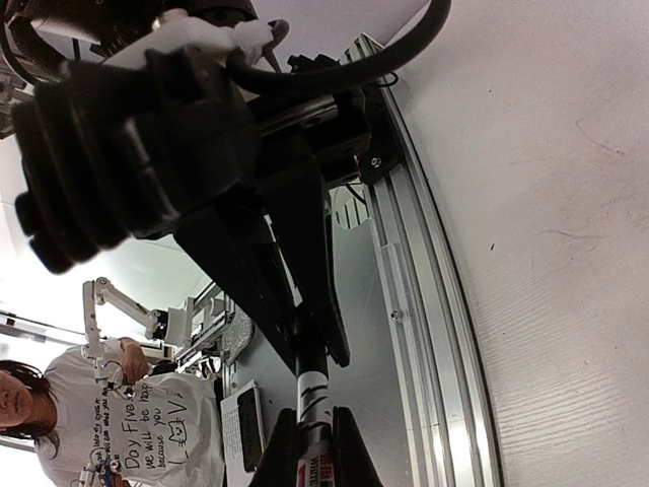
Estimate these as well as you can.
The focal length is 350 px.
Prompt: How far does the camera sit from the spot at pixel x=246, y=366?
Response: Roughly 0.63 m.

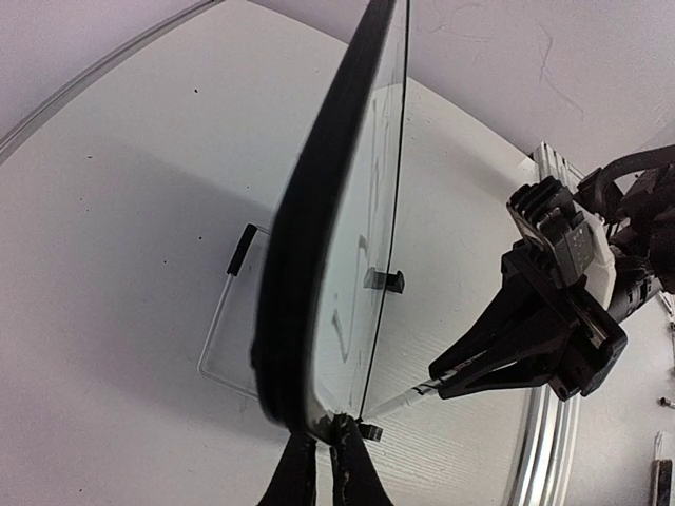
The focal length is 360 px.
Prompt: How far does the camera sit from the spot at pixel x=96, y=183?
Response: Roughly 0.33 m.

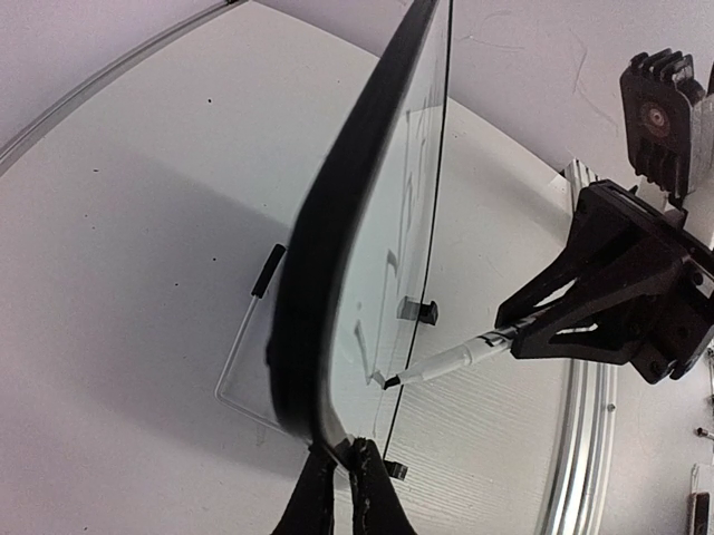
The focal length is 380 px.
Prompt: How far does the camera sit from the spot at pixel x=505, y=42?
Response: Roughly 0.53 m.

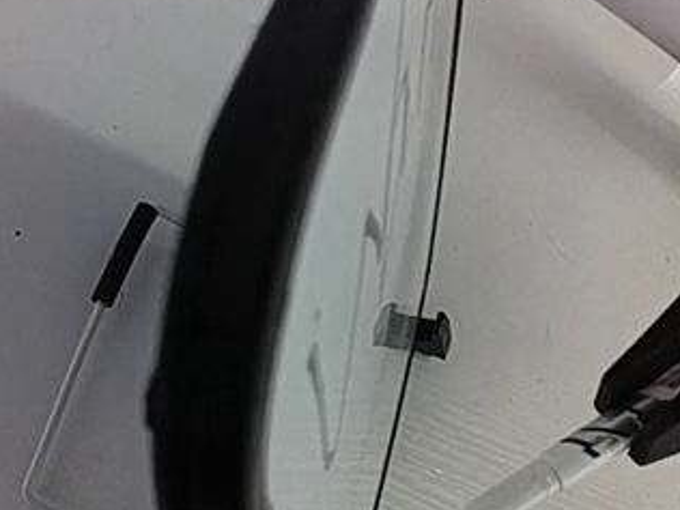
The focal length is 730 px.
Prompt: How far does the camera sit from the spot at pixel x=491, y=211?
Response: Roughly 0.45 m.

